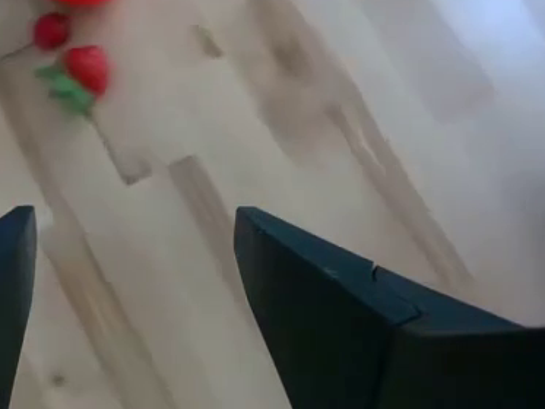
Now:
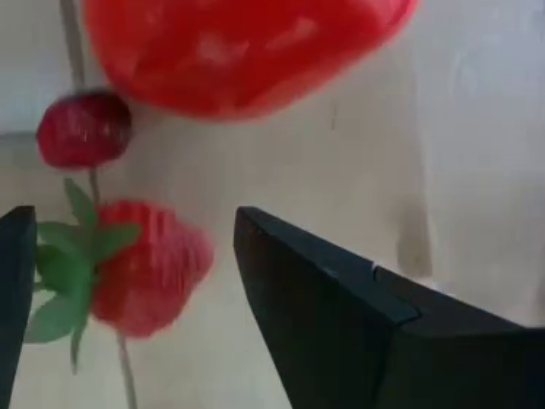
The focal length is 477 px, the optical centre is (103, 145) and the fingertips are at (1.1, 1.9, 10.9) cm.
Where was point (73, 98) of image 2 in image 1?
[43, 15]
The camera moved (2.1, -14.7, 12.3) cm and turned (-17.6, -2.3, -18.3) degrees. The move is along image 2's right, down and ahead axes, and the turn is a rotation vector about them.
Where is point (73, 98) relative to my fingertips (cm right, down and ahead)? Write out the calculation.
Match in image 1: (43, 15)
Lens distortion: small
Without the rotation = (43, 15) rotated by (17.6, 2.3, 18.3) degrees = (131, -172)
Shift in y = -172 - 98 = -270 px
Pixels from centre = -172 - 145 = -317 px
Depth = (focal length * move down - pixels from centre * move ahead) / shift = (477 * (-14.7) - (-317) * 12.3) / (-270) = (-7011.9 - (-3899.1)) / (-270) = -3112.8 / (-270) = 11.5 cm
Right of the camera = (x - centre x) * depth / focal length = (73 - 103) * 11.5 / 477 = -0.7 cm
Down from the camera = (y - centre y) * depth / focal length = (98 - 145) * 11.5 / 477 = -1.1 cm
Offset = (right, down, depth) - fingertips = (-0.7, -1.1, 11.5) - (1.1, 1.9, 10.9) = (-1.8, -3.0, 0.6) cm
Between the fingers? no
